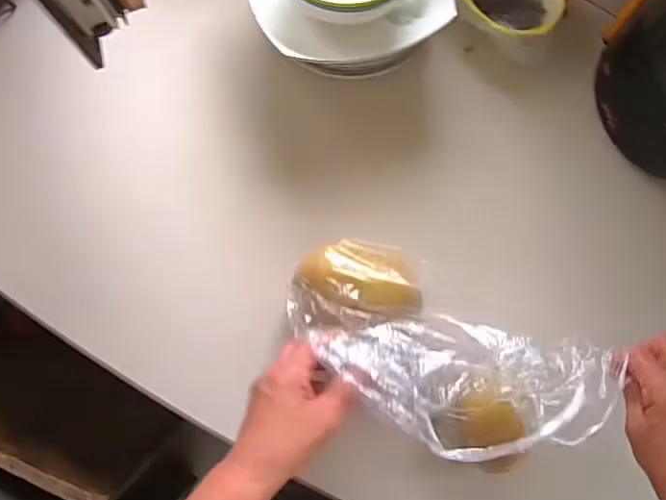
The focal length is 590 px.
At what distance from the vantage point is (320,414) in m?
0.414

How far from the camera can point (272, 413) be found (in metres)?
0.408

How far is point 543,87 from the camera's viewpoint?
22.38 inches

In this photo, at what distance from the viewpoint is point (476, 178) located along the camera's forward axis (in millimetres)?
568

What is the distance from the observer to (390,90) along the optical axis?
1.896ft

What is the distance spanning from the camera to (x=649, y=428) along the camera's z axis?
0.383 meters

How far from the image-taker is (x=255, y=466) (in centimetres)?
39.5

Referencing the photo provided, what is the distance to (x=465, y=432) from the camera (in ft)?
1.576

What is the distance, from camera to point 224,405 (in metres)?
0.538
